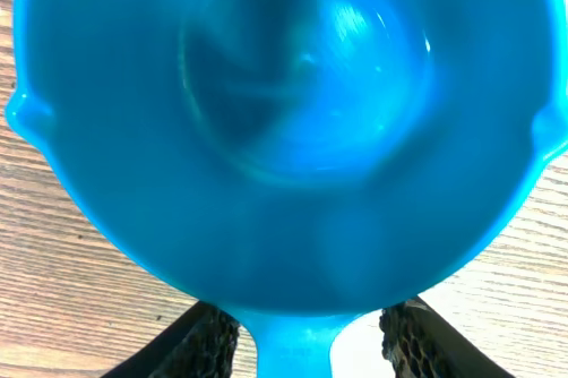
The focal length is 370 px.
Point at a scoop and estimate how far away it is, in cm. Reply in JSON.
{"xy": [300, 127], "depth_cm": 10.6}
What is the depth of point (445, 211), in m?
0.081
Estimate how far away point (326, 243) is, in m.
0.093
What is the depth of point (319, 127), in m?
0.106
